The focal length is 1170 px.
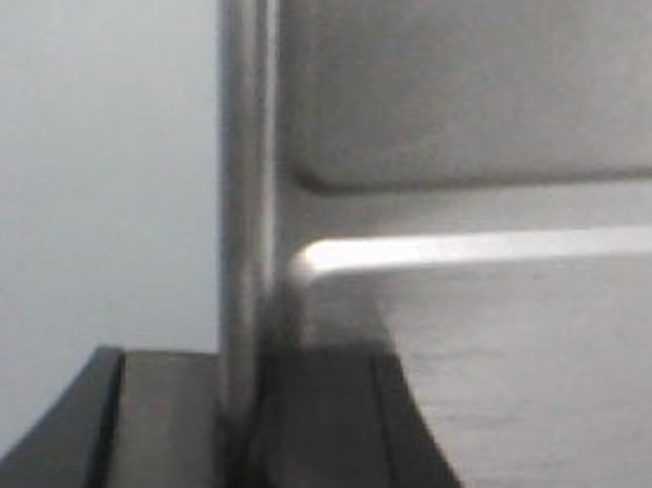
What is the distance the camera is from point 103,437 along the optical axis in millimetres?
102

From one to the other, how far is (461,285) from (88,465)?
53 mm

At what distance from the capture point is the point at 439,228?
13.1cm

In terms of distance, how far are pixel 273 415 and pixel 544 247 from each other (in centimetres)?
4.4

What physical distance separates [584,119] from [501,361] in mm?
29

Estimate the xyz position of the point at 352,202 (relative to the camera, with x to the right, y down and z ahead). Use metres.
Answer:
(0.003, -0.005, 0.128)

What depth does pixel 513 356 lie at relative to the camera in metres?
0.140

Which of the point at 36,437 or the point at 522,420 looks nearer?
the point at 36,437

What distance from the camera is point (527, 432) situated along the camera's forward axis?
14.6cm

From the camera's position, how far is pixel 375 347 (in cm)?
13.2

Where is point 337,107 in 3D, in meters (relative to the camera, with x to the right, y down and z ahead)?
(0.001, -0.015, 0.125)

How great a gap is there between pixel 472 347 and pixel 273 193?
0.030 m

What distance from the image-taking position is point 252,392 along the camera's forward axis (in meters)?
0.113

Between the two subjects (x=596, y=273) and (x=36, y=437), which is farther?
(x=596, y=273)

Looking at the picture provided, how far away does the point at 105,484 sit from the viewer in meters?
0.097

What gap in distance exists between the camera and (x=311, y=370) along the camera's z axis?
0.374 ft

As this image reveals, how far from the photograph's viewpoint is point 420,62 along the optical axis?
12.4 cm

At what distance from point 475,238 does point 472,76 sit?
18mm

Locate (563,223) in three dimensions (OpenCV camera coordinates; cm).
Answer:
(2.7, -0.2, 13.6)

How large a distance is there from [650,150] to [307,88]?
0.041 meters
